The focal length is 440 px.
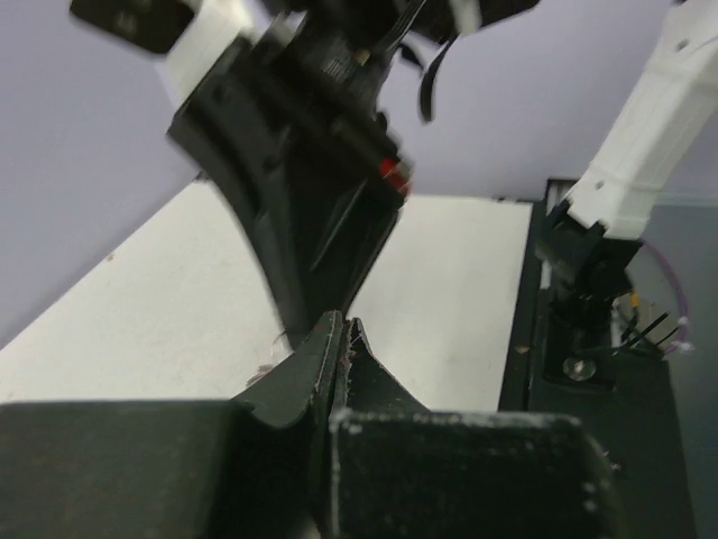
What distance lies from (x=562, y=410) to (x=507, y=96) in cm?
47.6

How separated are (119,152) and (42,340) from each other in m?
0.37

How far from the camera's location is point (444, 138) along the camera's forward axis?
760 mm

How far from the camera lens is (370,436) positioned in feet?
0.10

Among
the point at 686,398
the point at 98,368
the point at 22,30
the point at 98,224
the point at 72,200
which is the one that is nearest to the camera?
the point at 686,398

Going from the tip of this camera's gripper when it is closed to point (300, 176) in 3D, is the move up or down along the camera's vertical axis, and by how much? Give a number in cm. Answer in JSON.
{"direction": "up", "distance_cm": 5.7}

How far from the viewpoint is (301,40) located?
7.06 inches

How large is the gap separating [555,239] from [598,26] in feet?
1.12

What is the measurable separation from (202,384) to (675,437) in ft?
1.68

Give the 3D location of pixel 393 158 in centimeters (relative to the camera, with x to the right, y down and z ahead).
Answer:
(1.7, -5.4, 20.4)

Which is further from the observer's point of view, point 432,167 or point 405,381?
point 432,167

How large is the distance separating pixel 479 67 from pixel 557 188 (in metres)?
0.23

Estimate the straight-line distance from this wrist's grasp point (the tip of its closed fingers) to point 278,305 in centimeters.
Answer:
4.9

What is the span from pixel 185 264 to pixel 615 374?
2.114ft

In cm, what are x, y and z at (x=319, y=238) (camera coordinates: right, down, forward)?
(-1.6, -1.5, 18.8)

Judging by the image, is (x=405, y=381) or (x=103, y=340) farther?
(x=103, y=340)

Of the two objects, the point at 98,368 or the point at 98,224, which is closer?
the point at 98,368

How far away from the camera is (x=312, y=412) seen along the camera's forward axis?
71 millimetres

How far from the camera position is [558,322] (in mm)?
513

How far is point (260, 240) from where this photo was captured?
19.1 centimetres

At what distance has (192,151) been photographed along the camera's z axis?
19.5 centimetres

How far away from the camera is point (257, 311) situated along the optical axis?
2.073ft

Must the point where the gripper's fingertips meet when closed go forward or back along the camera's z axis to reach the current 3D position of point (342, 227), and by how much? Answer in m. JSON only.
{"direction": "forward", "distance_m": 0.044}

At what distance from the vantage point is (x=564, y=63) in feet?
2.04

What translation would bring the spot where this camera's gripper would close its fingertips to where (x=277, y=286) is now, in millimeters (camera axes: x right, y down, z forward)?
(-28, -12, 38)

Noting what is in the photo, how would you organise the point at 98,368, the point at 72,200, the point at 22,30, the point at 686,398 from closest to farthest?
1. the point at 686,398
2. the point at 98,368
3. the point at 22,30
4. the point at 72,200

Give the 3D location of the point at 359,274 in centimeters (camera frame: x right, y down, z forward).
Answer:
(0.1, 0.0, 20.0)
